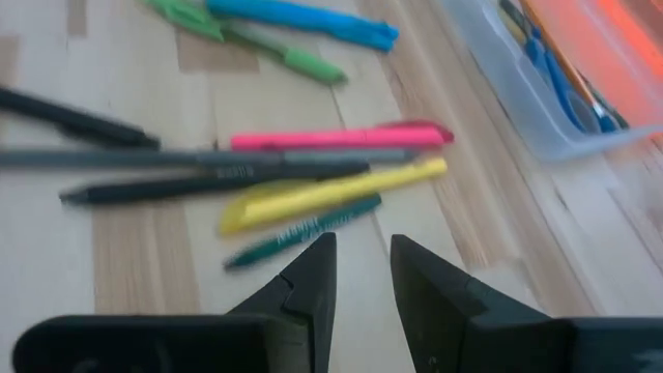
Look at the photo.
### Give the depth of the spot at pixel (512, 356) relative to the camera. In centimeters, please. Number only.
4.7

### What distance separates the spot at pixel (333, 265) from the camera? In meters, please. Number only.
0.087

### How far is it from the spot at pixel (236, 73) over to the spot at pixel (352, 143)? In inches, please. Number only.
3.2

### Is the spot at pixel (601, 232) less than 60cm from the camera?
Yes.

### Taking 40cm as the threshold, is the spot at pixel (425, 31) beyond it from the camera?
No.

